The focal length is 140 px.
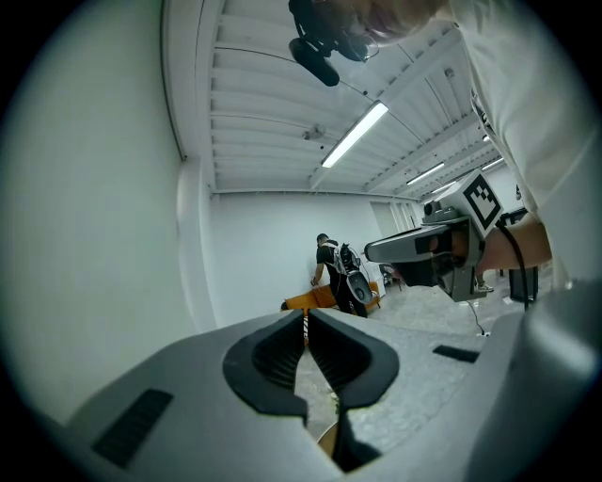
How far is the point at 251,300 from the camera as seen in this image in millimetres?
2155

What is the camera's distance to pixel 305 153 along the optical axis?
6.941 feet

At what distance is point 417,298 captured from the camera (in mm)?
2231

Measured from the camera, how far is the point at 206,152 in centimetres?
131.8

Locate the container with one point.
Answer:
[325,439]

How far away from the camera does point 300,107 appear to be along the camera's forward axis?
1.292 m

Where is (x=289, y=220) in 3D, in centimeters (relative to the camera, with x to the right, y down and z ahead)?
(-25.7, -37.7, 276.9)

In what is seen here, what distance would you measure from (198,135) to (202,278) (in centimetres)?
141.6

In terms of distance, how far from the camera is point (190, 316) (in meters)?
0.921

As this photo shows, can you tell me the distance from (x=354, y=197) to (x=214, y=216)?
3418 millimetres

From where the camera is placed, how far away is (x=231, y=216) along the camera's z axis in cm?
233.9

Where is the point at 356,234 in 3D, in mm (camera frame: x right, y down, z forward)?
(1381, -126, 3446)

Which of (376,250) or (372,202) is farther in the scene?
(372,202)

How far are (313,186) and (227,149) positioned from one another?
179.3 centimetres

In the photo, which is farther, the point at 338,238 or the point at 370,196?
the point at 370,196

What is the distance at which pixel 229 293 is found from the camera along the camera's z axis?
204.4cm

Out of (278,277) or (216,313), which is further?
(278,277)

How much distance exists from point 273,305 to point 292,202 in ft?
6.589
